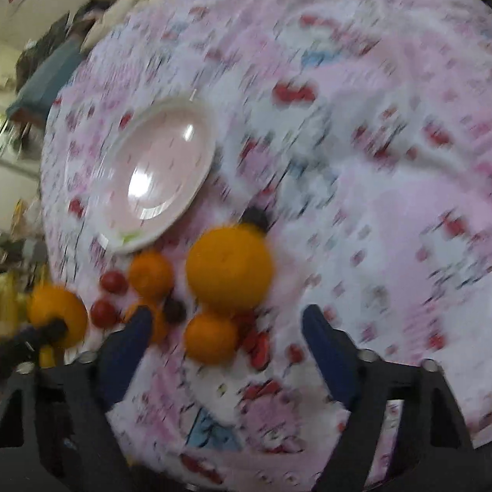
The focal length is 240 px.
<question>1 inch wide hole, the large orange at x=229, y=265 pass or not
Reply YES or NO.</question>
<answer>NO</answer>
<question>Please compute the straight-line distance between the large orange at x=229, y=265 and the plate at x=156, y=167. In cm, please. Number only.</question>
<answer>18.4</answer>
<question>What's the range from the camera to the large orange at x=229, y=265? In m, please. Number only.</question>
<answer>0.150</answer>
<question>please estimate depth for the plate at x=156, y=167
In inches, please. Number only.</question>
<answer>10.7</answer>
